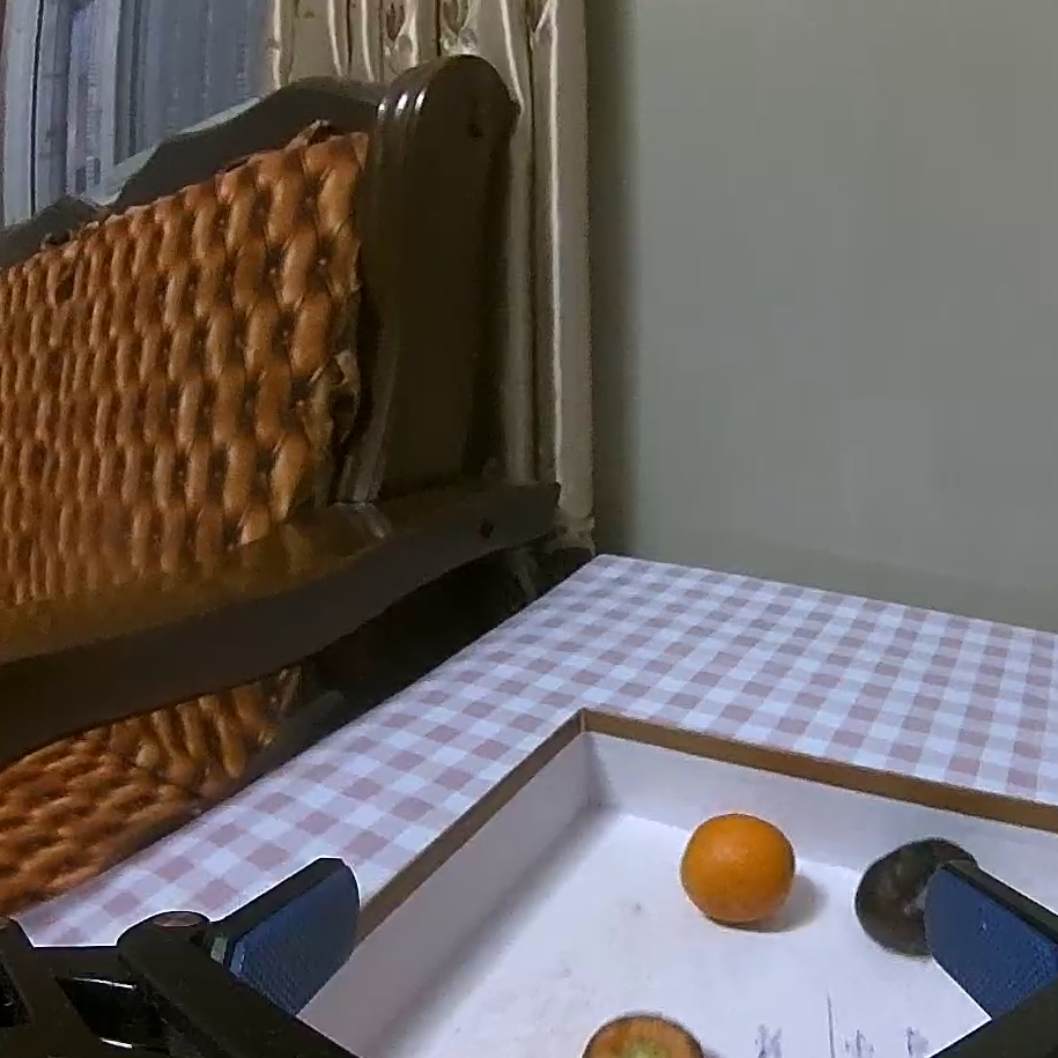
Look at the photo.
**If this photo were flipped top-to-bottom, would the brownish fruit at 642,1057 appear to the left or right of the dark fruit at 892,896?**
Left

**If rows were numbered upward starting from the bottom edge, which of the small orange at 738,859 or the brownish fruit at 642,1057 would be in a higher-numbered row?**
The small orange

**Measuring how far the brownish fruit at 642,1057 is from the dark fruit at 892,896, with the tape's end hooked on the dark fruit at 892,896, which way does the tape run across the photo: right or left?**
Left

**Which has less clearance from the photo's top edge, the brownish fruit at 642,1057 or the small orange at 738,859?**
The small orange

